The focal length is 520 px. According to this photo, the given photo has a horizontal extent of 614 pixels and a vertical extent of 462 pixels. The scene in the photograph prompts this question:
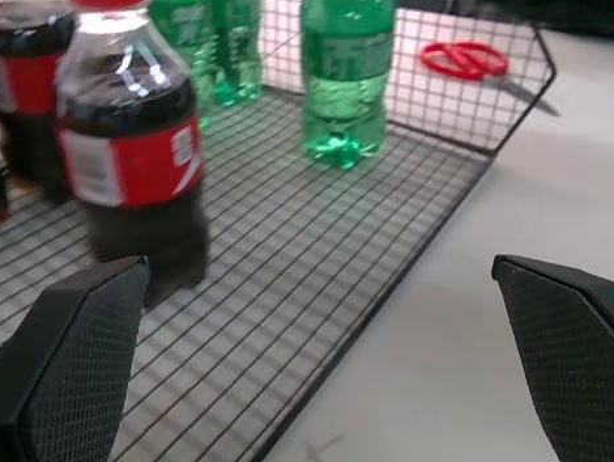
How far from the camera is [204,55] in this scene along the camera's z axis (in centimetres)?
37.3

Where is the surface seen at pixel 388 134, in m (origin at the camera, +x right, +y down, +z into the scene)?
(0.066, -0.079, 0.424)

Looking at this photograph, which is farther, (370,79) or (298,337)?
(370,79)

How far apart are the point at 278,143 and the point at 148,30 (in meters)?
0.199

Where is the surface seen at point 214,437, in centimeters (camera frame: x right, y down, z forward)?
(-3.7, 8.4, 20.7)

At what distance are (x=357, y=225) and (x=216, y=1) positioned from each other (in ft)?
0.686

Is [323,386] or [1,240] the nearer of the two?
[323,386]

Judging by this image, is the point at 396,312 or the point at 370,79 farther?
the point at 370,79

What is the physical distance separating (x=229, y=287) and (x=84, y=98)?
122 mm

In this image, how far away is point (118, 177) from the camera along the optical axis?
0.211 m

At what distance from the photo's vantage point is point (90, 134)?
0.201m

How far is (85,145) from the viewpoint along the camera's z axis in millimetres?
204

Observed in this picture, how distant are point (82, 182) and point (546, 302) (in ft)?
0.625

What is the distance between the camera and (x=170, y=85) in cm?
20.9

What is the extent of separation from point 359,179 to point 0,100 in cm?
22.9

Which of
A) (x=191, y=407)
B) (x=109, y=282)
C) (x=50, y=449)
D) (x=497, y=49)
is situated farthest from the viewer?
(x=497, y=49)

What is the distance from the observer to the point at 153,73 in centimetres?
20.5

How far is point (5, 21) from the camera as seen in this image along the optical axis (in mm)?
249

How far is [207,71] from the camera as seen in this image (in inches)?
15.26

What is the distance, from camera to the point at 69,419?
6.5cm

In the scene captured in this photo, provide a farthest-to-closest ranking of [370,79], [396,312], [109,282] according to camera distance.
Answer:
[370,79], [396,312], [109,282]

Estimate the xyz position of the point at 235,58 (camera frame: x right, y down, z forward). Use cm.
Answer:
(-5.9, -14.3, 42.0)

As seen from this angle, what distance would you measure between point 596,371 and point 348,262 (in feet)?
0.728
